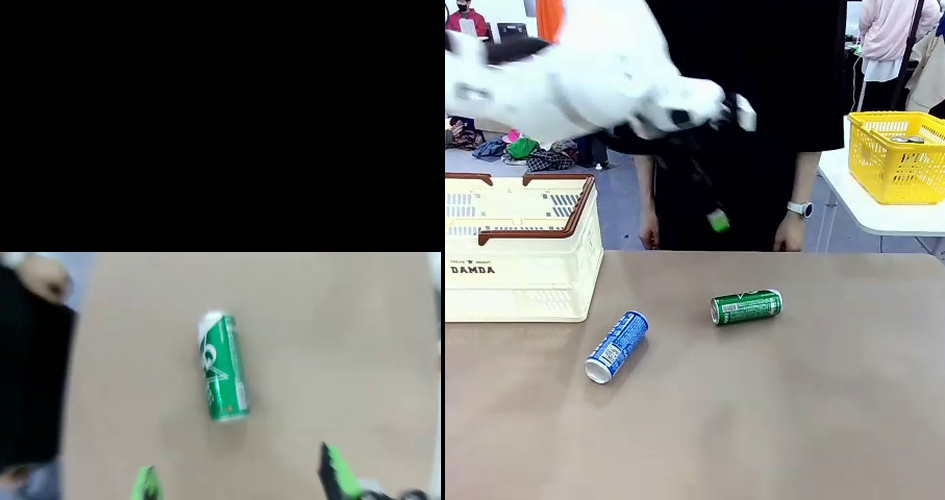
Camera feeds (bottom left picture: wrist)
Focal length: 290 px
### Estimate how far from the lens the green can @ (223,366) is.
approximately 34.6 centimetres

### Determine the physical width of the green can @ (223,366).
approximately 5.0 centimetres

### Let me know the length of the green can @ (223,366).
approximately 13.6 centimetres

